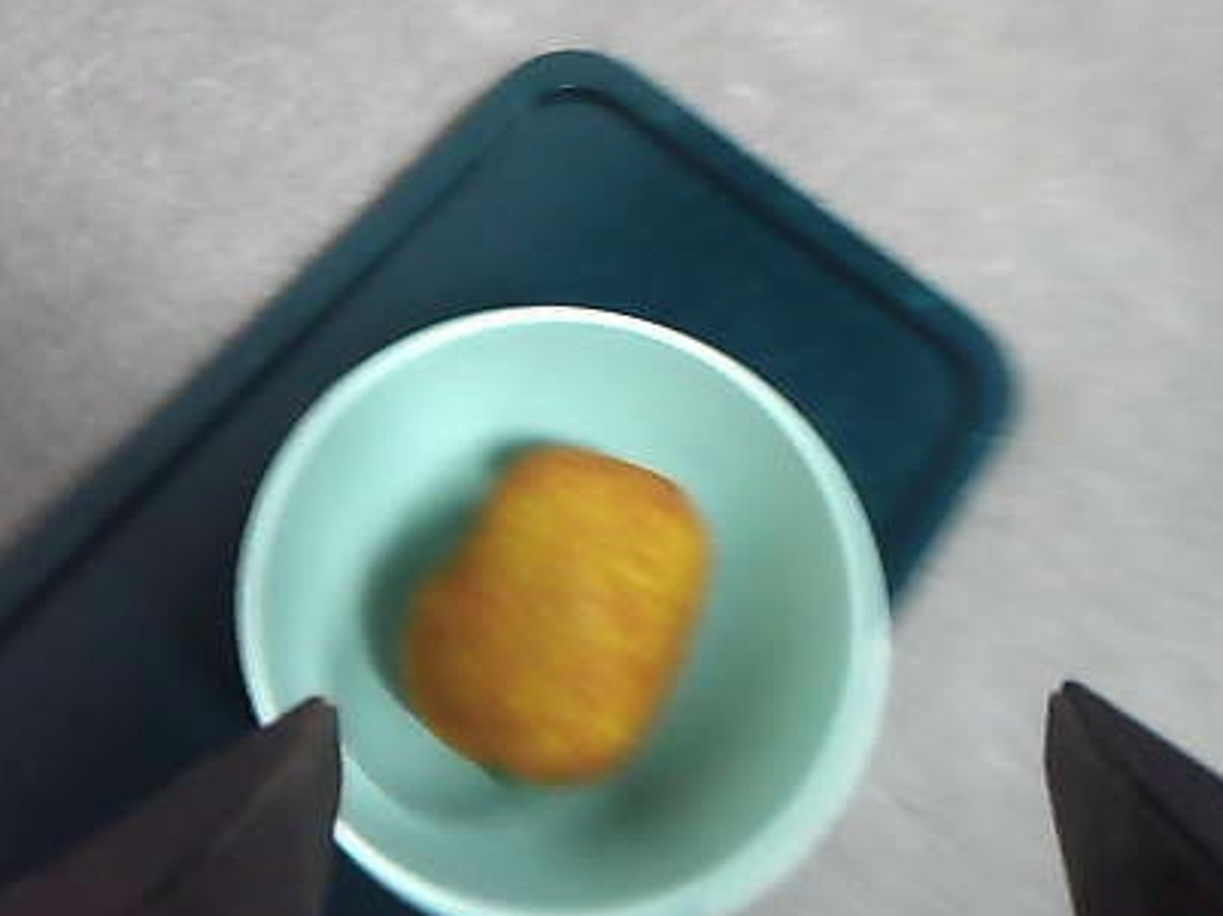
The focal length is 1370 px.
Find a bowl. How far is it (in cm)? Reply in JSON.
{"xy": [814, 717], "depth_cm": 27.5}
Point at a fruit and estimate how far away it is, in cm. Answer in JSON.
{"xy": [559, 614], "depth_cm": 27.4}
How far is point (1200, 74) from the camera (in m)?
0.44
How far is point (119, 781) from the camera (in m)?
0.29
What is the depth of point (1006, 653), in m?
0.34
